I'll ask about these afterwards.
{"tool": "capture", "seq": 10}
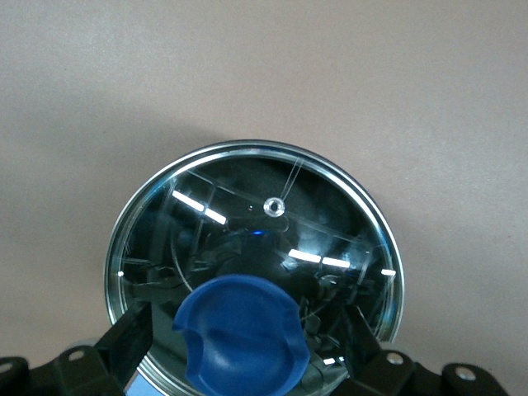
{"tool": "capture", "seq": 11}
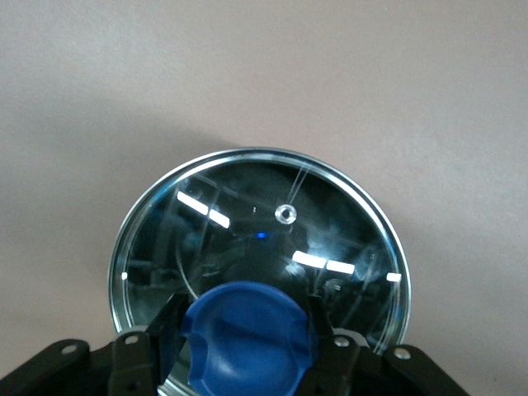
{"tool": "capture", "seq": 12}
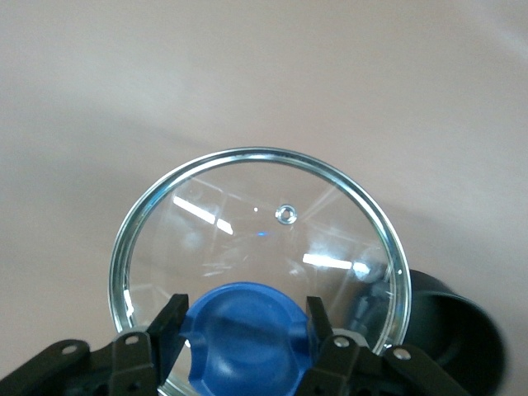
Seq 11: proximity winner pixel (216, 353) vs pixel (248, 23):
Pixel (216, 353)
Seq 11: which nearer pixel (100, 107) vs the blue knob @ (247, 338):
The blue knob @ (247, 338)
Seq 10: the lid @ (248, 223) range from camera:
20.8 centimetres
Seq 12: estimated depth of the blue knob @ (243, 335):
13.3 centimetres
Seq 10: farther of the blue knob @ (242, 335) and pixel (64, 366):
The blue knob @ (242, 335)
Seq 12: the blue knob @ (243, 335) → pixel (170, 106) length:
36.2 centimetres
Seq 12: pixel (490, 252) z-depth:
41.6 centimetres
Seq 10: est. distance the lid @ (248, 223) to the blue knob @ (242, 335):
8.4 centimetres
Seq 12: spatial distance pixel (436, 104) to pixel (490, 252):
20.6 centimetres
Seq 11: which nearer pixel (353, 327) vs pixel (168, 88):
Pixel (353, 327)
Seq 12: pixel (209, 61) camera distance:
41.2 centimetres
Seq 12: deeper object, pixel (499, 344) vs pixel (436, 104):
Pixel (436, 104)
